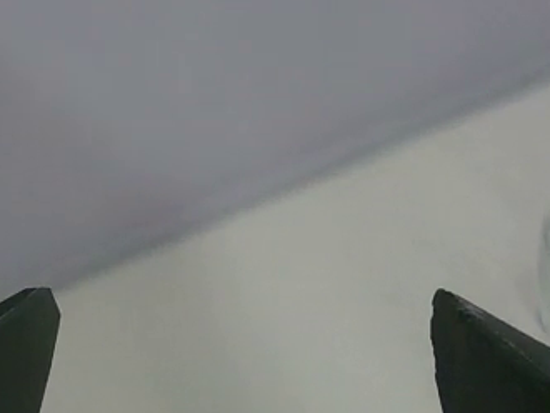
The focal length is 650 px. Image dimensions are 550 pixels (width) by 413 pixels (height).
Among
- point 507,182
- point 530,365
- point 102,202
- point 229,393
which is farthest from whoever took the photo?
point 102,202

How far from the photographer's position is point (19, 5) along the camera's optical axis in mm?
538

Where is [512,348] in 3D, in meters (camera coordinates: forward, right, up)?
(0.107, 0.038, -0.023)

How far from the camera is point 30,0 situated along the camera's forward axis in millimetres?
539

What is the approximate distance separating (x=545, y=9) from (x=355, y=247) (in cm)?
36.4

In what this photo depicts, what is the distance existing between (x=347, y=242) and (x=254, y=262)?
0.095 m

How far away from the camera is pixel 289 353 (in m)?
0.581

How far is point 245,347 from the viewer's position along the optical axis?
0.594 metres

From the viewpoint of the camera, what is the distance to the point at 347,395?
0.544 m

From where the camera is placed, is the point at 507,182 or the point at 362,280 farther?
the point at 507,182

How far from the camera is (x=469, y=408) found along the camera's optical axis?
123mm

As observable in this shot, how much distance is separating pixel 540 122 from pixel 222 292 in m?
0.374

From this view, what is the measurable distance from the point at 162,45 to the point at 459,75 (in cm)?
35.9

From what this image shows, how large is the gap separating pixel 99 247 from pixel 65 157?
11.5cm

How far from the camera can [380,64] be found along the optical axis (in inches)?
28.43

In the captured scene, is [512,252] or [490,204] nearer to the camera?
[512,252]

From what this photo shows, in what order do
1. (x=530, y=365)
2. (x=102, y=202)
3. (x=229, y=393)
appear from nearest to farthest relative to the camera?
(x=530, y=365), (x=229, y=393), (x=102, y=202)

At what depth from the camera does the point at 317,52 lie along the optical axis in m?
0.681

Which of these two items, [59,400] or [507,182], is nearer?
[59,400]

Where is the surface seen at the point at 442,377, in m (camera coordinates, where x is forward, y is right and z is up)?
(0.140, 0.036, -0.037)

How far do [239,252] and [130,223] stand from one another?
153mm

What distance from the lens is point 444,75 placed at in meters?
0.768

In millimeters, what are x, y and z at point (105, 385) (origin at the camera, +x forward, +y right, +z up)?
(598, -159, -169)
